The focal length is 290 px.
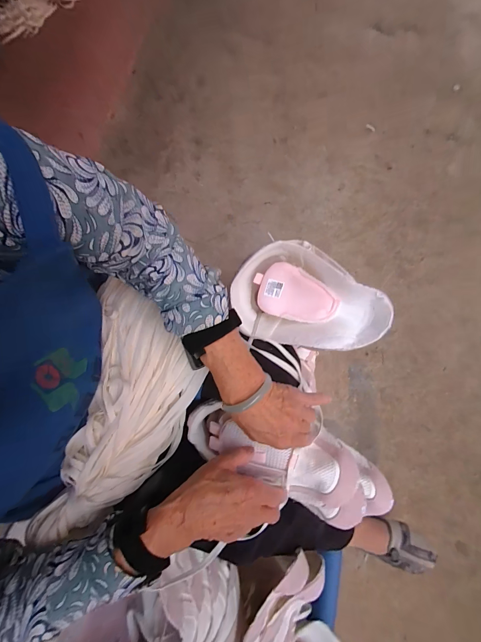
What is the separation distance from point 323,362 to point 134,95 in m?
1.165

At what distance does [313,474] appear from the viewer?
0.377m

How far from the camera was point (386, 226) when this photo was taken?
89.2 centimetres

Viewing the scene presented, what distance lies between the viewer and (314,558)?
1.652 feet

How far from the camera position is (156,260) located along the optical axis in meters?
0.285

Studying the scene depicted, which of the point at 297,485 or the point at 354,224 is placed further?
the point at 354,224

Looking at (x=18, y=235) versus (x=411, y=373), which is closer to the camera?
(x=18, y=235)

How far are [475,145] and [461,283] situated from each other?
0.476 m

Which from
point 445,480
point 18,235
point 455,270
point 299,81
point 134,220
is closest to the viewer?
point 18,235

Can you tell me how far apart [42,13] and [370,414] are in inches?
72.44

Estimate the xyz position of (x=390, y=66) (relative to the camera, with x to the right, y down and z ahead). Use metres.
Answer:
(0.511, -0.866, 1.003)

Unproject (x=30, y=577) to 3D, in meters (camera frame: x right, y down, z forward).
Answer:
(-0.199, 0.242, 0.276)

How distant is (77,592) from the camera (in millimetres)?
269

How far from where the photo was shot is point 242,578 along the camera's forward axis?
542 mm

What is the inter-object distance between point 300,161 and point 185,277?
0.805 m

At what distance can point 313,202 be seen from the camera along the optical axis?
0.912 metres

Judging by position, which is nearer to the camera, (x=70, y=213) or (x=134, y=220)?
(x=70, y=213)

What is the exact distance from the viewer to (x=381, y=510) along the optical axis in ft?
1.333

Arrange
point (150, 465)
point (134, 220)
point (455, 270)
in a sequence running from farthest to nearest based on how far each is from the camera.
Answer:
point (455, 270)
point (150, 465)
point (134, 220)

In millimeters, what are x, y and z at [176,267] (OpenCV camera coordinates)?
(-64, -54, 294)

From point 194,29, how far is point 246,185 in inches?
27.01

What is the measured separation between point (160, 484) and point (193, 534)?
9.5 cm

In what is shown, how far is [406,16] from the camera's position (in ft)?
3.366
